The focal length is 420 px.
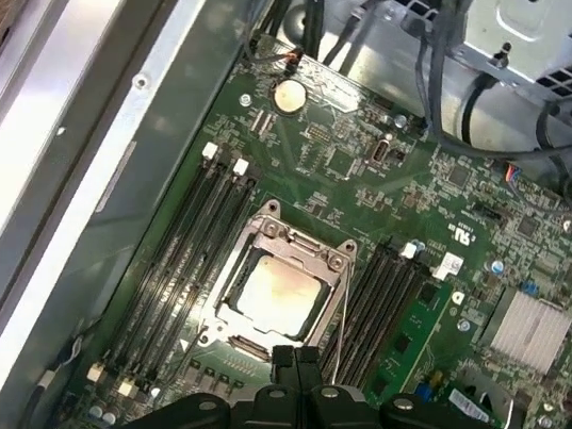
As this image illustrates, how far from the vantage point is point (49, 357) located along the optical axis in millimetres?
206

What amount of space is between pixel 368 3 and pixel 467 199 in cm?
14.6

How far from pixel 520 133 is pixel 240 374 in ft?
0.83

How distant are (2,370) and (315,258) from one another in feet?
0.60

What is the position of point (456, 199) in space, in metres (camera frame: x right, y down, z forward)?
(0.112, -0.010, 0.282)

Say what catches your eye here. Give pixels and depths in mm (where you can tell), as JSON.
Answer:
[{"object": "thin wire lever", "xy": [342, 325]}, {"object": "silvery cpu cover", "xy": [304, 246], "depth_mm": 266}]

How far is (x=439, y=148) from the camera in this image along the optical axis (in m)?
0.28

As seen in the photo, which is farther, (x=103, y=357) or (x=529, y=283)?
(x=529, y=283)

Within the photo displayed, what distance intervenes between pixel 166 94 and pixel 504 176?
0.747ft

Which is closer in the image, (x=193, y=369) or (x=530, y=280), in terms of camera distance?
(x=193, y=369)

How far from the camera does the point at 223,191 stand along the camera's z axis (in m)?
0.26

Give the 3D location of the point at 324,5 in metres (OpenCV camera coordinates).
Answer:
(0.025, -0.138, 0.276)

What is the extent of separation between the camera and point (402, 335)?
10.45 inches

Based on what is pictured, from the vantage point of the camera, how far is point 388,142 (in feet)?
0.87

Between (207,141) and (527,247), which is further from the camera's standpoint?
(527,247)

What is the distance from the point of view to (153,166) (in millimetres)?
207

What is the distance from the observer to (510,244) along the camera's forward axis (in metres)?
0.29

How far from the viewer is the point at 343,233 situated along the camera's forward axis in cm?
27.4
